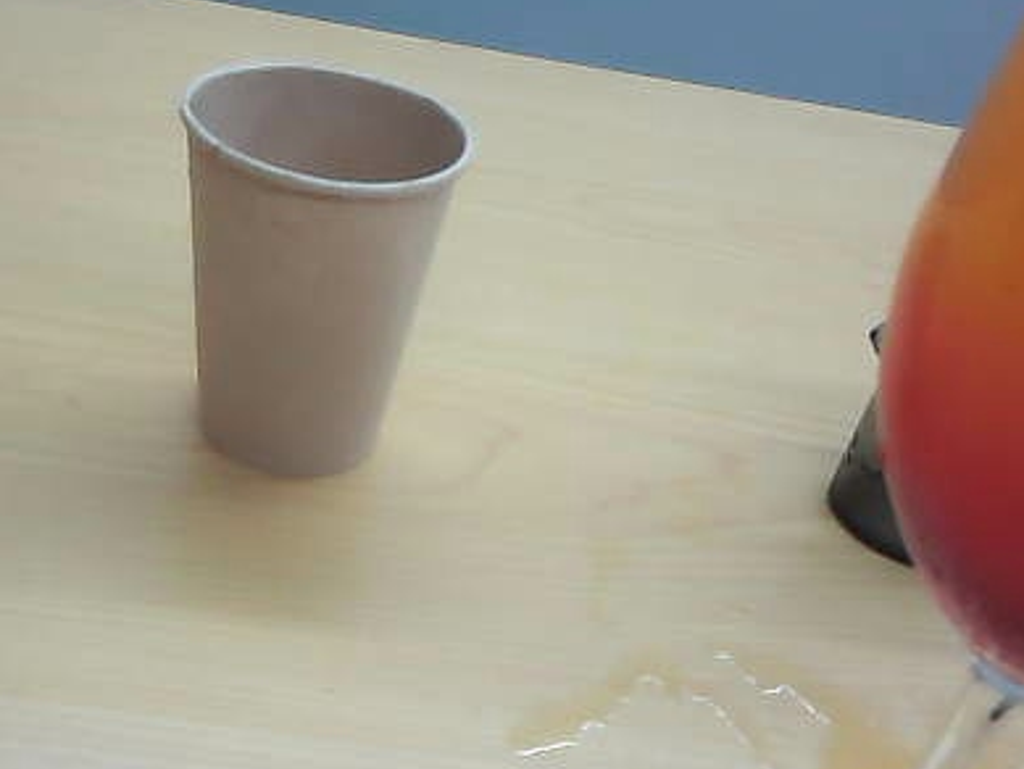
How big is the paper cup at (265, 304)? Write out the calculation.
True span ≈ 10.9 cm
Opposite edges: (216, 448), (346, 75)
Span in pixels = √((346 - 216)² + (448 - 75)²) = 395 px
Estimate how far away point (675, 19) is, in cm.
66.7
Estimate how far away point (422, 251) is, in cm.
30.1
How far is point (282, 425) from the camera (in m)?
0.324
